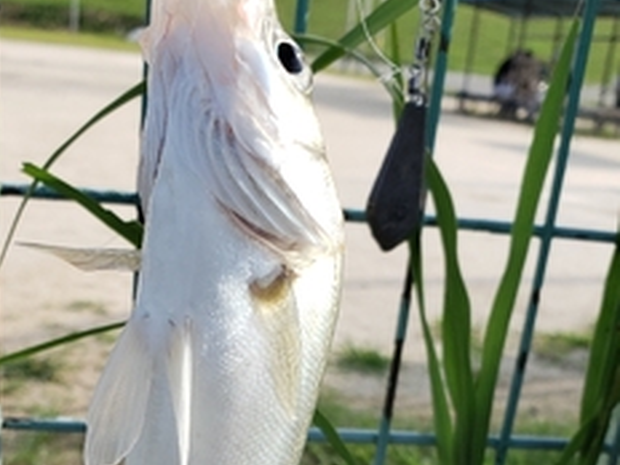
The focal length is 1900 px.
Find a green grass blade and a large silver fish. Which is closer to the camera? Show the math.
Green grass blade: at (519, 236), depth ≈ 65.5 cm
Large silver fish: at (209, 340), depth ≈ 47.6 cm
Compare the depths: 47.6 < 65.5
Answer: large silver fish
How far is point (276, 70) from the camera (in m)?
0.473
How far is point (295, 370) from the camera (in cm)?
48.6
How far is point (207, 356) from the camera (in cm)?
47.8
